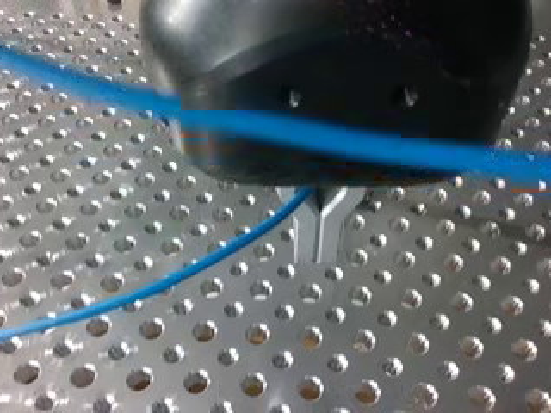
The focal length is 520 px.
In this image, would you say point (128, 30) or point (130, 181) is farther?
point (128, 30)

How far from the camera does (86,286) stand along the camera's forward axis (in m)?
0.209

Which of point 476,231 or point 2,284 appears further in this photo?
point 476,231

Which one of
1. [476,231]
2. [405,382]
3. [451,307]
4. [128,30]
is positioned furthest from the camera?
[128,30]

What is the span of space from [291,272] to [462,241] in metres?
0.077

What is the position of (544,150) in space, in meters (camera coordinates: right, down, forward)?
(0.140, -0.029, 0.275)

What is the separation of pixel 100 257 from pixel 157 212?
32 millimetres

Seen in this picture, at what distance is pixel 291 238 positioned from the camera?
0.233 metres

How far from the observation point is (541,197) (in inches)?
9.84

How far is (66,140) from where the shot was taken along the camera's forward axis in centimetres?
26.9

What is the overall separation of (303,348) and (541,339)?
0.297 feet

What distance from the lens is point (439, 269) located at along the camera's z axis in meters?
0.220

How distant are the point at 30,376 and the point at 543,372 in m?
0.186

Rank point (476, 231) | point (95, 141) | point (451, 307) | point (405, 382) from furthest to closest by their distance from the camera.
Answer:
point (95, 141), point (476, 231), point (451, 307), point (405, 382)

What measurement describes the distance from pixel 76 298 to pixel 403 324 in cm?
12.8

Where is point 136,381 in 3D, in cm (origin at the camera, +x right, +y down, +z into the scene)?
(-5.0, 6.3, 18.8)

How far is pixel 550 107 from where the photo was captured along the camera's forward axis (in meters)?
0.298

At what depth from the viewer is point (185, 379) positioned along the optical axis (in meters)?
0.185

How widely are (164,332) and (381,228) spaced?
104 mm

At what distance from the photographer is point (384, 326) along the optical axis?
0.201 m

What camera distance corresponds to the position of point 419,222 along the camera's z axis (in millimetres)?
237

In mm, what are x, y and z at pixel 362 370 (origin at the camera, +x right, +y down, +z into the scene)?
(31, 59, 188)

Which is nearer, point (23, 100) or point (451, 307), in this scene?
point (451, 307)
